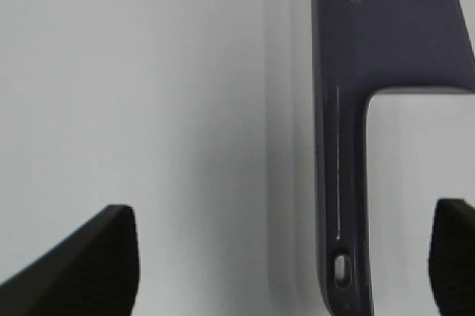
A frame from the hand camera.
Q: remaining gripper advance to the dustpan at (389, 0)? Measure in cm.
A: 26.2 centimetres more.
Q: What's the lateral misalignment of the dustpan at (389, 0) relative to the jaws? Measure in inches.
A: About 3.1 inches right.
